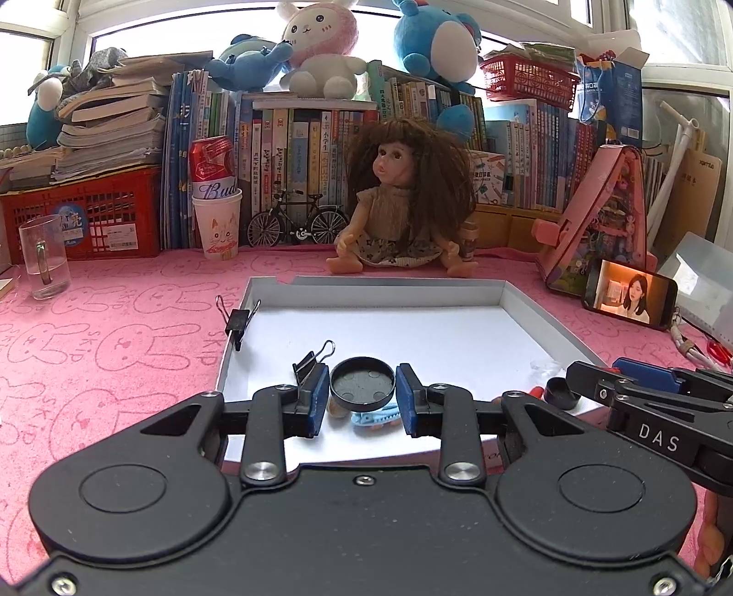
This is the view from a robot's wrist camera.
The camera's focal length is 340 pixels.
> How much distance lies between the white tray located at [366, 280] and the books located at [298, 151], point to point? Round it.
0.30 m
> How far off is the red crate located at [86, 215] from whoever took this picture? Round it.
0.42 m
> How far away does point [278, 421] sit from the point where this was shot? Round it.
0.08 m
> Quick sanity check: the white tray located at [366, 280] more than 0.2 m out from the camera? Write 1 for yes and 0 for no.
1
